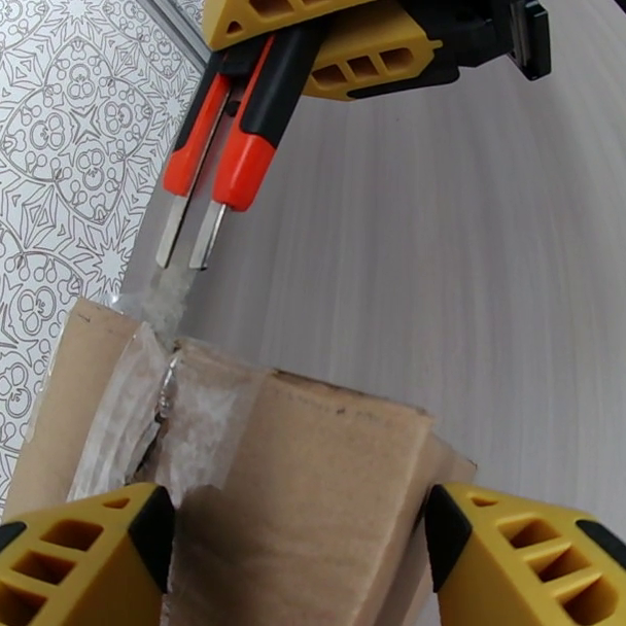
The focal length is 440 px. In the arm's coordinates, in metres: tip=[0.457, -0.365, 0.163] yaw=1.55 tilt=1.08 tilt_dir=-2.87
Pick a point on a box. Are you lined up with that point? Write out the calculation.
Box: pixel (312, 462)
Going straight down, the gripper lands at: (304, 512)
Gap right in the image: about 0.007 m
Gap up in the image: about 0.010 m
Image right, in the arm's axes = (cos(yaw), sin(yaw)) = (cos(1.55), sin(1.55)) = (0.021, 1.000)
Image up, in the arm's axes = (-sin(yaw), cos(yaw)) = (-1.000, 0.021)
Move = gap right * image right + gap up * image up = 0.007 * (0.021, 1.000) + 0.010 * (-1.000, 0.021) = (-0.010, 0.007) m
Goal = tip + move = (0.457, -0.365) + (-0.010, 0.007) = (0.447, -0.358) m
Distance to move = sqrt((-0.010)^2 + 0.007^2) = 0.012 m
Lined up (within 0.02 m)? 0.012 < 0.02, so yes
